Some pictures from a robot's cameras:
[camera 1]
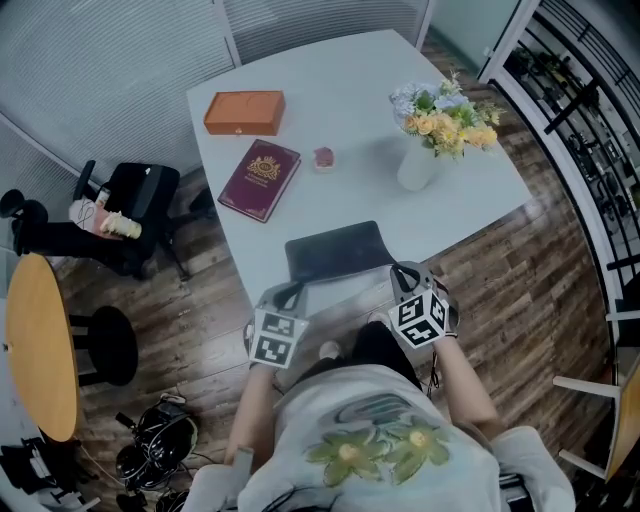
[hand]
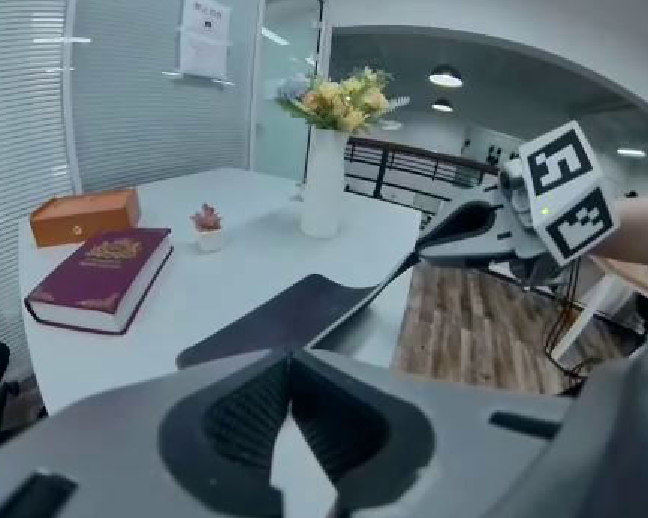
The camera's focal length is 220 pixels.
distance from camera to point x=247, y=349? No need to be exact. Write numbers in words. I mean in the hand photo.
two hundred forty-one millimetres

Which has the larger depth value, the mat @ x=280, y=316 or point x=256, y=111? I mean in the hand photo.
point x=256, y=111

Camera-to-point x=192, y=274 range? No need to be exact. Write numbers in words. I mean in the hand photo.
three hundred thirty-five millimetres

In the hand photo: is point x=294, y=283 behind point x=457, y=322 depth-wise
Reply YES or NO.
NO

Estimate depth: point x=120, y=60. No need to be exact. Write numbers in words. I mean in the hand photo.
four hundred ninety-eight millimetres

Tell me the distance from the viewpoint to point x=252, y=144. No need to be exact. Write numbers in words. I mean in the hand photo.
one thousand four hundred twenty-six millimetres

